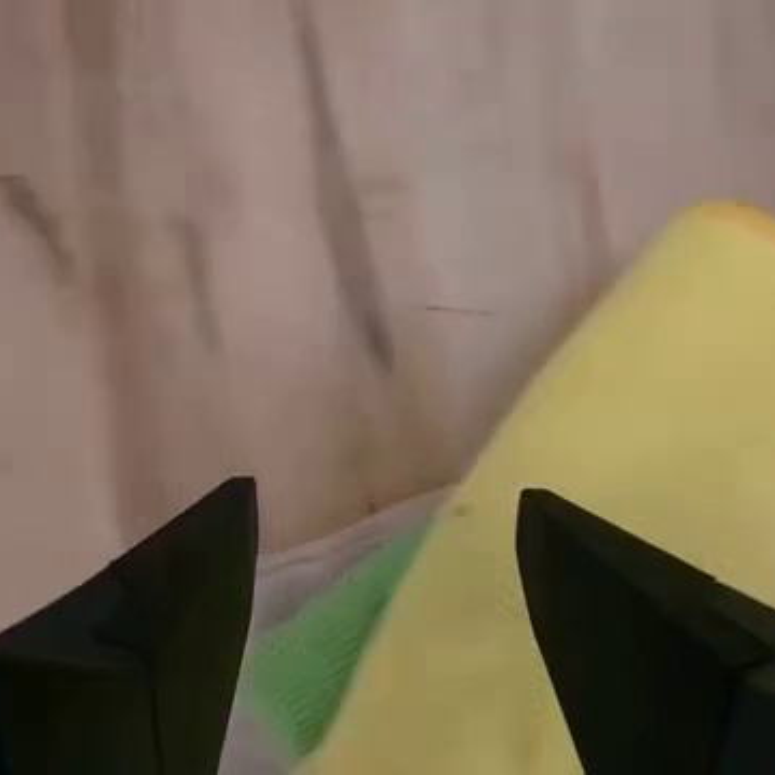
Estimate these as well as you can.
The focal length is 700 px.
> from the fingertips, is the yellow towel at pixel x=692, y=431 under 40 millimeters away
No.
